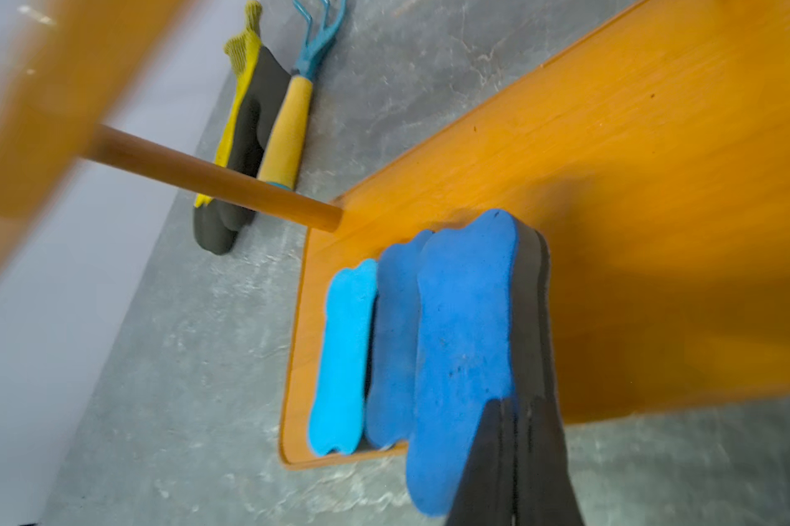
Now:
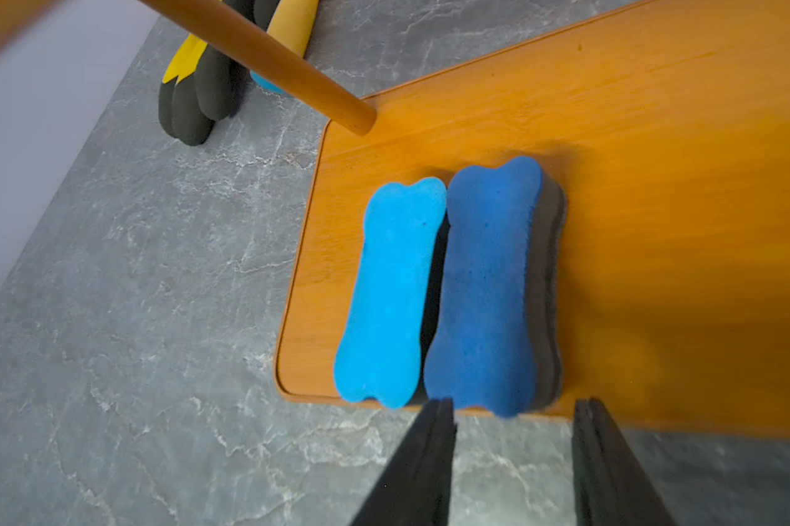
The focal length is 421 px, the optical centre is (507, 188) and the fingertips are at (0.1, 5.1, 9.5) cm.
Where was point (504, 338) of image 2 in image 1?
[414, 377]
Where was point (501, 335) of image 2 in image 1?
[412, 376]
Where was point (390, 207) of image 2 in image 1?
[342, 289]
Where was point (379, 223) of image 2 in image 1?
[334, 304]
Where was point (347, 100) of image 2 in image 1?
[314, 207]
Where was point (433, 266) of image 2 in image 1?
[369, 331]
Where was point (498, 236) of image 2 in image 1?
[409, 297]
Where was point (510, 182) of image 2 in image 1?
[416, 252]
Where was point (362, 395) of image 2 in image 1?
[328, 448]
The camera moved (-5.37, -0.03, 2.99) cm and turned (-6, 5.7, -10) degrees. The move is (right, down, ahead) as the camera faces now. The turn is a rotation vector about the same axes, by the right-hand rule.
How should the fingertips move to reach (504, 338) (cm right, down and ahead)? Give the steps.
Match in image 1: (414, 377)
Lens distortion: small
With the camera's turn undone = (414, 377) rotated by (6, -5.7, 10) degrees = (346, 309)
Parallax in x = 346 - 504 = -158 px
Pixels from centre = 346 - 507 = -161 px
Depth = (focal length × move right - pixels from centre × move ahead) / parallax = (421 × (-5.37) - (-161) × 2.99) / (-158) = (-2260.77 - (-481.39)) / (-158) = -1779.38 / (-158) = 11.3 cm
Right of the camera ≈ -0.1 cm
Down from the camera ≈ 3.8 cm
From the fingertips = (right, down, depth) - fingertips = (-0.1, 3.8, 11.3) - (0.1, 5.1, 9.5) = (-0.2, -1.3, 1.8) cm
Would closing now pinch that exact spot? no
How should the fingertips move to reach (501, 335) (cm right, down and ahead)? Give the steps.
Match in image 1: (412, 376)
Lens distortion: small
With the camera's turn undone = (412, 376) rotated by (6, -5.7, 10) degrees = (344, 308)
Parallax in x = 344 - 501 = -157 px
Pixels from centre = 344 - 507 = -163 px
Depth = (focal length × move right - pixels from centre × move ahead) / parallax = (421 × (-5.37) - (-163) × 2.99) / (-157) = (-2260.77 - (-487.37)) / (-157) = -1773.4 / (-157) = 11.3 cm
Right of the camera ≈ -0.2 cm
Down from the camera ≈ 3.7 cm
From the fingertips = (right, down, depth) - fingertips = (-0.2, 3.7, 11.3) - (0.1, 5.1, 9.5) = (-0.3, -1.4, 1.8) cm
Would closing now pinch that exact spot? no
